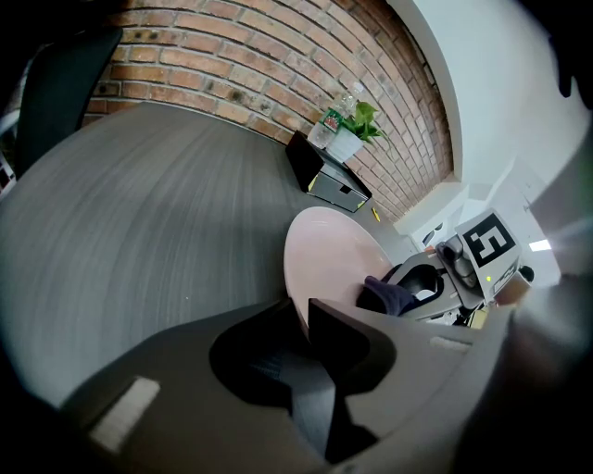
**Question:** Judging by depth only, is the small plant at [357, 129] nearer to the viewer than pixel [195, 268]?
**Answer:** no

**Question:** Judging by depth only, is pixel [233, 259] nearer to the viewer than pixel [272, 137]?
**Answer:** yes

**Question:** Judging by depth only, is pixel [185, 126] nearer to the viewer than pixel [207, 124]?
**Answer:** yes

**Question:** Judging by depth only, is pixel [384, 143] nearer to the viewer than pixel [367, 268]?
**Answer:** no

**Question:** Kindly provide the distance between pixel [384, 143] and pixel [367, 268]. Measure in centimetres. Round it. Reply in plain English.
**Answer:** Approximately 66 centimetres.

